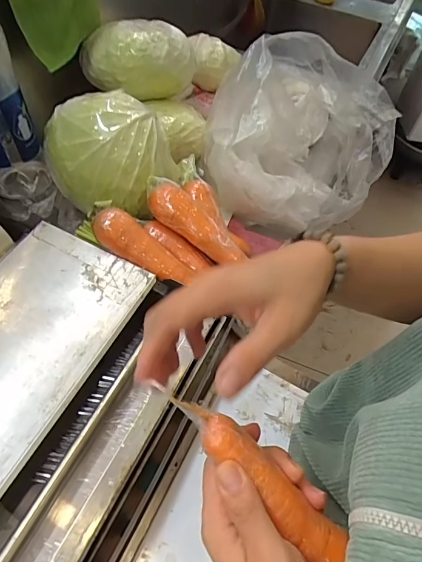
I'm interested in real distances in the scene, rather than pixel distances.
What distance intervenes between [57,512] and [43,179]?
0.503 metres

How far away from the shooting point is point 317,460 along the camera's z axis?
0.327 meters

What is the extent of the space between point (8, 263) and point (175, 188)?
21.9 centimetres

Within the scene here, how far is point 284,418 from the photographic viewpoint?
16.71 inches

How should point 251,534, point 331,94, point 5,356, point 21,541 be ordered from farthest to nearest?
point 331,94 > point 5,356 > point 21,541 > point 251,534

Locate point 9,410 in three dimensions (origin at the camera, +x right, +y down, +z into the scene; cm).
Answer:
(-18.9, 12.1, 36.3)

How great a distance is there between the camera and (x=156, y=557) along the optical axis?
343 mm

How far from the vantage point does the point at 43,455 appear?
35.0cm

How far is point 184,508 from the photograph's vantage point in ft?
1.211

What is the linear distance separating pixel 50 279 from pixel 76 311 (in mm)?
56

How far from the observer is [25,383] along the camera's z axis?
1.240 feet

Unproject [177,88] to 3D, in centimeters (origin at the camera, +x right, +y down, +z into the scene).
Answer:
(-5.8, -34.1, 68.4)

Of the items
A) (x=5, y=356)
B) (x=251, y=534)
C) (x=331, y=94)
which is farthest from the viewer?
(x=331, y=94)

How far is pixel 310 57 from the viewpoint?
75.7cm

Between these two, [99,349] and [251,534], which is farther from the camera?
[99,349]

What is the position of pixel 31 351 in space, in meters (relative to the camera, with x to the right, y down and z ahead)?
(-0.184, 0.072, 0.397)

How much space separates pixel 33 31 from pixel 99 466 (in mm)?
567

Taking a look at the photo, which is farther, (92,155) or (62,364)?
(92,155)

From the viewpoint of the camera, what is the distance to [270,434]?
1.367 ft

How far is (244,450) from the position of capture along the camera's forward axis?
23.7cm

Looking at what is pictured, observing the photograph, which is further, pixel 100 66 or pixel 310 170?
pixel 310 170

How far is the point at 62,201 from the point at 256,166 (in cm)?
30.8

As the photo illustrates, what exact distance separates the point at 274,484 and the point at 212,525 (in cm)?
4.5
